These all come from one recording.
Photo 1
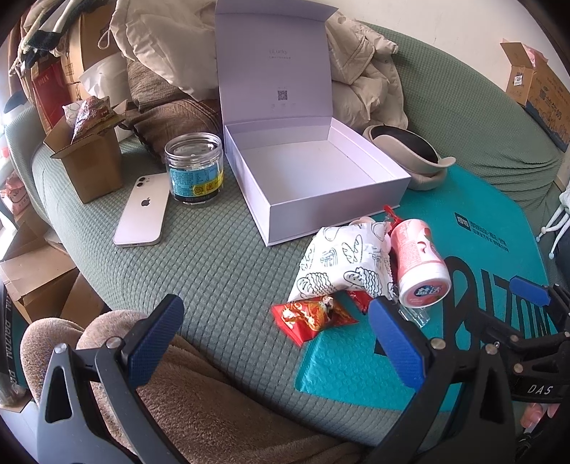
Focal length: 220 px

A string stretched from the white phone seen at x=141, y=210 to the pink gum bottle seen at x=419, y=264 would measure 0.341 meters.
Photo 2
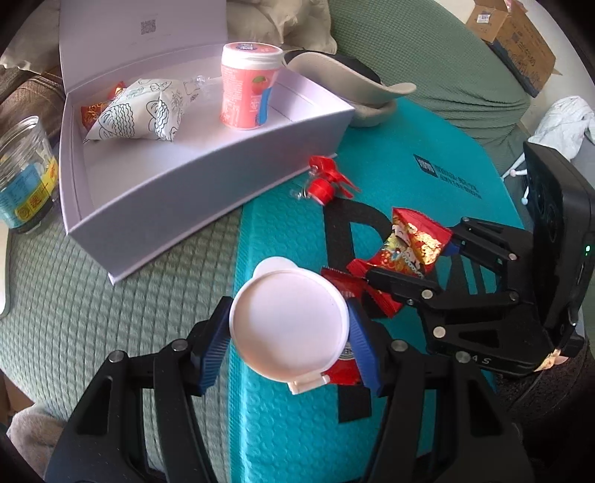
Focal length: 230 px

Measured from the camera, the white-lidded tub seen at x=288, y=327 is 0.106 meters away.
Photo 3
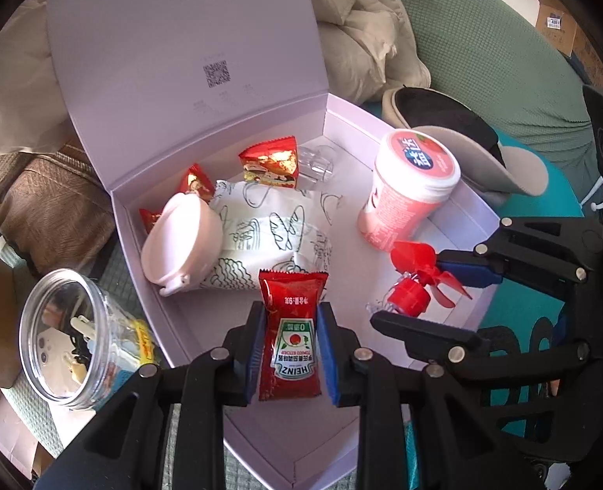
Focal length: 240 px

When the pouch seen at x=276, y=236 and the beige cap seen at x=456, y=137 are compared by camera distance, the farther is the beige cap.
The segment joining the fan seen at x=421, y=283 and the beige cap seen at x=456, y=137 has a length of 0.141 meters.
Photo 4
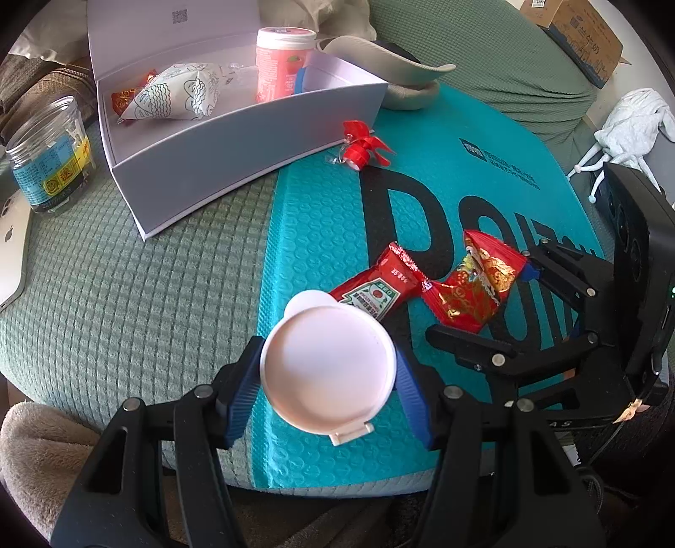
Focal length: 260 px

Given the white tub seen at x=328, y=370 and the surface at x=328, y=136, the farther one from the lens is the surface at x=328, y=136.
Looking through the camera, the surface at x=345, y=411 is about 0.098 meters away.
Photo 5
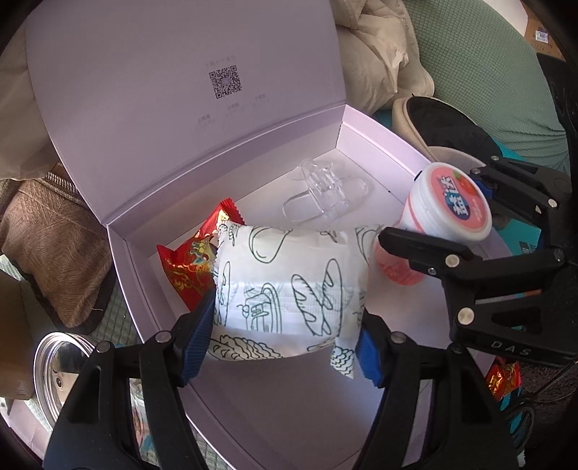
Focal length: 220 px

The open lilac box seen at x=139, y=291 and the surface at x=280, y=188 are 0.139 meters apart.
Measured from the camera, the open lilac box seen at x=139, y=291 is 0.107 meters away.
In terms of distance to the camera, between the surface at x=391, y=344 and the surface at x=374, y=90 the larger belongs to the surface at x=374, y=90.
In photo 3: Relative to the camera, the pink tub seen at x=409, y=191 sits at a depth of 0.121 meters.
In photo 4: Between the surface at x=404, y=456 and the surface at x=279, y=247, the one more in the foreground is the surface at x=404, y=456.
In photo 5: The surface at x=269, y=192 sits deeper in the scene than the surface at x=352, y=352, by 0.105 meters.
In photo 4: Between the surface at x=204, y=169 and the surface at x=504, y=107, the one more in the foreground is the surface at x=204, y=169.
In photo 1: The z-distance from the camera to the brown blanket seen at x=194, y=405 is 0.122 meters.
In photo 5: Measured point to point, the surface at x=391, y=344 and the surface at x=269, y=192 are 0.153 meters apart.
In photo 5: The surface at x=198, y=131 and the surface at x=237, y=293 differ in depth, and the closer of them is the surface at x=237, y=293.
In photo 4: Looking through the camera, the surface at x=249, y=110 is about 0.122 meters away.
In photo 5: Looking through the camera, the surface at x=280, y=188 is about 0.192 meters away.
